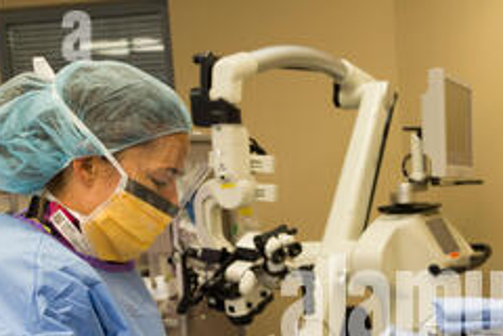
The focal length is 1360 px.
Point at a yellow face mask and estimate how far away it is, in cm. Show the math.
Pixel: (126, 221)
Endpoints: (91, 246), (160, 196)
Size in the image = √((160 − 91)² + (246 − 196)²) = 85 px
True size ≈ 10.9 cm
Distance from the camera = focal length × true size ÷ size in the image = 1360 × 10.9 ÷ 85 = 174.4 cm
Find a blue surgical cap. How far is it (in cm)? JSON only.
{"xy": [51, 131], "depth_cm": 169.3}
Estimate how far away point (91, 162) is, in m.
1.741
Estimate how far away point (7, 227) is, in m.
1.656
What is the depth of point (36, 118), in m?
1.692
